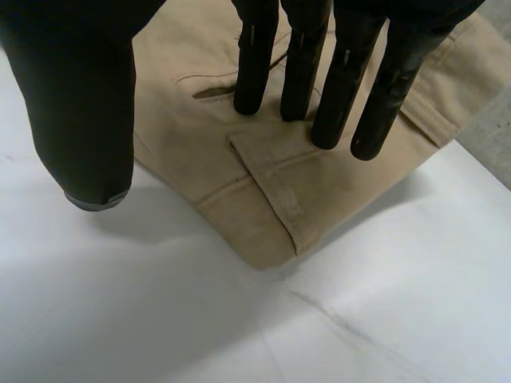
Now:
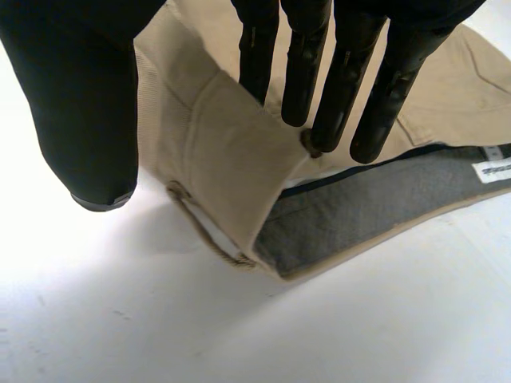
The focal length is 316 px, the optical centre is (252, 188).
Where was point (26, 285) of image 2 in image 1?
out of view
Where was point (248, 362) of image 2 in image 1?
out of view
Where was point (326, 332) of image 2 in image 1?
out of view
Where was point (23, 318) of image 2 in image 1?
out of view
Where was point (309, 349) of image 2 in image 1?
out of view
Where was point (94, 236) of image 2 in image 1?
out of view
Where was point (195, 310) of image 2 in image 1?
out of view
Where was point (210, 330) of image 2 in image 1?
out of view
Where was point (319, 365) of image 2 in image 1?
out of view
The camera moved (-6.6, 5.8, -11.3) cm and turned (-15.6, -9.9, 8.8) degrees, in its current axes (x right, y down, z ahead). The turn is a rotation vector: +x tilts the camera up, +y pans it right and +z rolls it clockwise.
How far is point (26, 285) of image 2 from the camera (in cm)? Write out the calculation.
Match in image 1: out of view, so can't triangulate
Depth by eye ~ 12.6 cm
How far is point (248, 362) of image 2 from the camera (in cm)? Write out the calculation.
Match in image 1: out of view, so can't triangulate
Depth by eye ~ 13.3 cm
